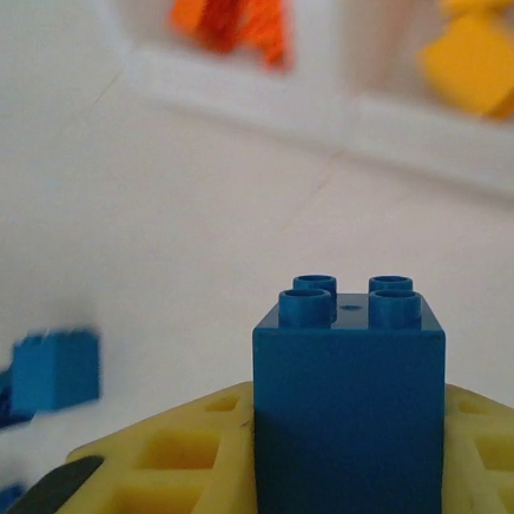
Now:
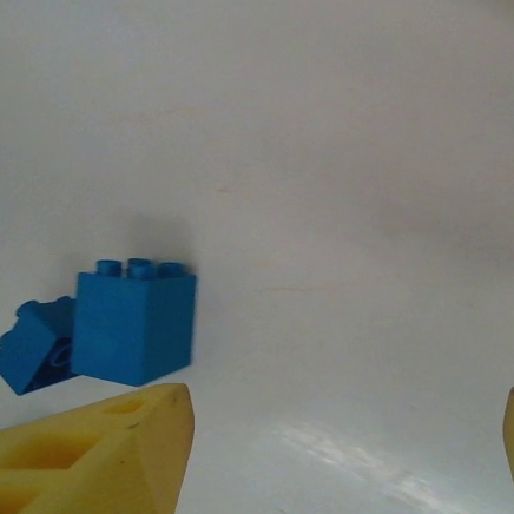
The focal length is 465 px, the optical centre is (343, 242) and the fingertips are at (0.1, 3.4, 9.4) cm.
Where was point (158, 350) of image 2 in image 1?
[68, 383]
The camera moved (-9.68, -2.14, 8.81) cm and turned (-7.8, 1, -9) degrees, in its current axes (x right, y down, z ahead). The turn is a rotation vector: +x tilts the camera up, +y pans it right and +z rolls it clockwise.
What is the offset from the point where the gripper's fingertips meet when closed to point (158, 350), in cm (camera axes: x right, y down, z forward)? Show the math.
In image 1: (68, 383)
Lens distortion: small
With the camera's turn undone = (68, 383) rotated by (7.8, -1, 9) degrees = (50, 273)
Shift in x = 50 − 158 = -108 px
Pixels from centre = 50 − 343 = -293 px
Depth = (focal length × move right − pixels from centre × move ahead) / shift = (465 × (-9.68) − (-293) × 8.81) / (-108) = (-4501.2 − (-2581.33)) / (-108) = -1919.87 / (-108) = 17.8 cm
Right of the camera = (x − centre x) × depth / focal length = (158 − 343) × 17.8 / 465 = -7.1 cm
Down from the camera = (y − centre y) × depth / focal length = (350 − 242) × 17.8 / 465 = 4.1 cm
From the fingertips = (right, down, depth) − fingertips = (-7.1, 4.1, 17.8) − (0.1, 3.4, 9.4) = (-7.2, 0.7, 8.4) cm
Between the fingers? no
